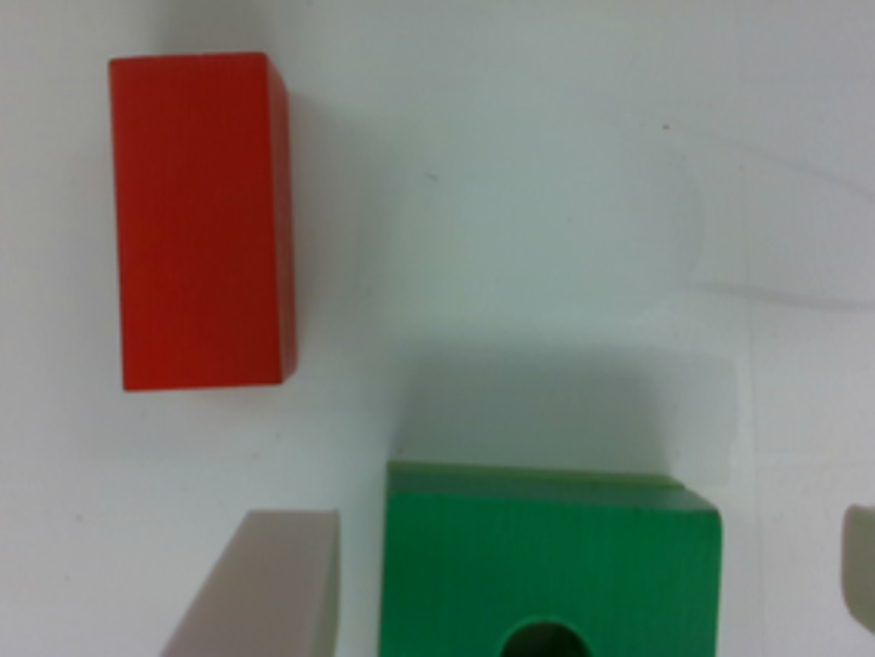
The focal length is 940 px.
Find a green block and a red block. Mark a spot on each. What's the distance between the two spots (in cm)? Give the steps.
Green block: pixel (603, 563), depth ≈ 16.9 cm
Red block: pixel (201, 121), depth ≈ 16.6 cm
Difference in the image plane ≈ 10.6 cm
Depth difference = 16.9 − 16.6 = 0.3 cm
Straight-line distance = √(difference in the image plane² + depth difference²) = √(10.6² + 0.3²) = 10.6 cm
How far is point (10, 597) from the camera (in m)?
0.197
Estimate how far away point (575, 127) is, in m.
0.195
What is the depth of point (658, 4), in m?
0.194
